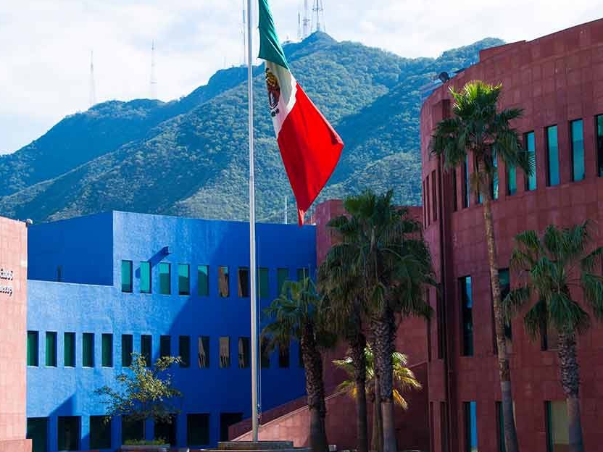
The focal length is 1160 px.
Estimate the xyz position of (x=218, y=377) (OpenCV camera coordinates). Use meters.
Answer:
(-5.03, 9.16, 70.21)

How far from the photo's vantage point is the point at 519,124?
39899 mm

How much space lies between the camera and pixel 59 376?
61.7 metres

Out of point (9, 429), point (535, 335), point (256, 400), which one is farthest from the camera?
point (9, 429)

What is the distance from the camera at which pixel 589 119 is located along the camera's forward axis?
1469 inches

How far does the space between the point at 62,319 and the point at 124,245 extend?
6510 mm

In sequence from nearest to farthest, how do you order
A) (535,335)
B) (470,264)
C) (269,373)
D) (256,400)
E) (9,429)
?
1. (256,400)
2. (535,335)
3. (470,264)
4. (9,429)
5. (269,373)

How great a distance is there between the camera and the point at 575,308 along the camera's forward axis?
1289 inches

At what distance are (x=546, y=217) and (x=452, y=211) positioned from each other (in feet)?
21.3

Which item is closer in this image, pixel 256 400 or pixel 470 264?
pixel 256 400

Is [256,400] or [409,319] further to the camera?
[409,319]

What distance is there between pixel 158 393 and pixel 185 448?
621cm

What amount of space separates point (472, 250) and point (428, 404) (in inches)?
435

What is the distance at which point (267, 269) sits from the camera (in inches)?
2846

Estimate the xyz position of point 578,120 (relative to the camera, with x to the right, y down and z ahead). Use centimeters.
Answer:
(888, -338, 3785)

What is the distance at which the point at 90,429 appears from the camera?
63757 mm

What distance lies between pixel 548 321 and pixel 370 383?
75.4 ft

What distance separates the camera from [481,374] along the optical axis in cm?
4110

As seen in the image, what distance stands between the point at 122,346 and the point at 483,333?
29521 millimetres

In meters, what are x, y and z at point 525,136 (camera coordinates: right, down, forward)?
(7.56, -3.02, 39.72)

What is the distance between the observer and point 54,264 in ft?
223

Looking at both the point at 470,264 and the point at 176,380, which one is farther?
the point at 176,380

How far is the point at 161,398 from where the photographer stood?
209 feet
